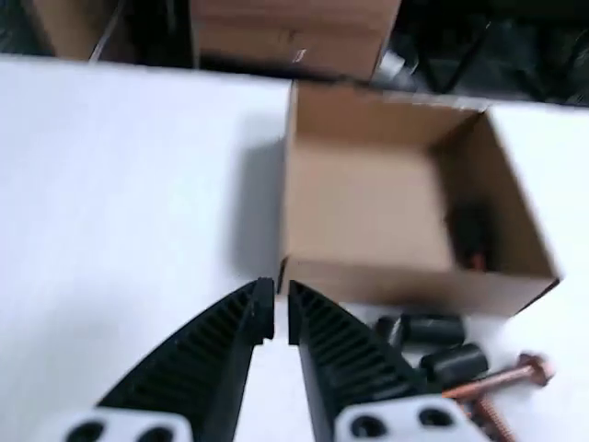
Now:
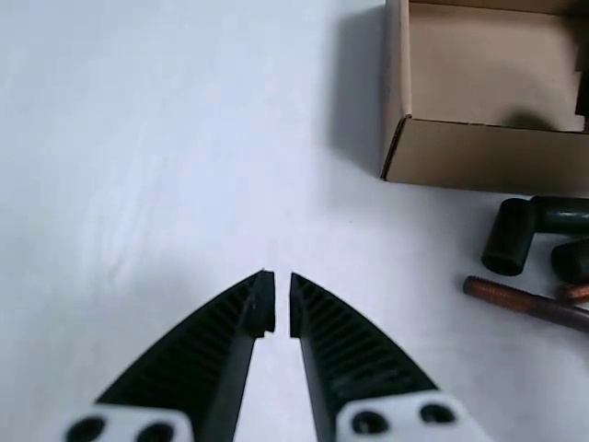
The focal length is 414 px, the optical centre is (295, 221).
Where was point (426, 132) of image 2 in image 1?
[306, 266]
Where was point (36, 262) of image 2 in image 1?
out of view
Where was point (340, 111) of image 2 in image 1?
[243, 233]
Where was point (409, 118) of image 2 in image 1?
[290, 256]
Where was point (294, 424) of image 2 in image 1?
out of view
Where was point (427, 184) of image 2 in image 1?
hidden
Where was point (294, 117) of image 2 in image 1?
[201, 240]
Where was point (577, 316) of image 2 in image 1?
hidden
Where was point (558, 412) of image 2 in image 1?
out of view
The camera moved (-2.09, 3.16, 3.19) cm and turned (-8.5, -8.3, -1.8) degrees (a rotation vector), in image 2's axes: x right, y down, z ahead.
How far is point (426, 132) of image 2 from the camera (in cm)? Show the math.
In image 1: (306, 266)
Lens distortion: small
Corrected for the turn = (306, 266) rotated by (8.5, 8.3, 1.8) degrees = (366, 206)
Parallax in y = 206 - 132 = 74 px
Pixels from centre = 206 - 221 = -15 px
Depth = (focal length * move down - pixels from centre * move ahead) / parallax = (414 * 3.16 - (-15) * 3.19) / 74 = (1308.24 - (-47.85)) / 74 = 1356.09 / 74 = 18.3 cm
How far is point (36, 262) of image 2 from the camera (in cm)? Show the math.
In image 1: out of view, so can't triangulate
Depth by eye ≈ 20.3 cm
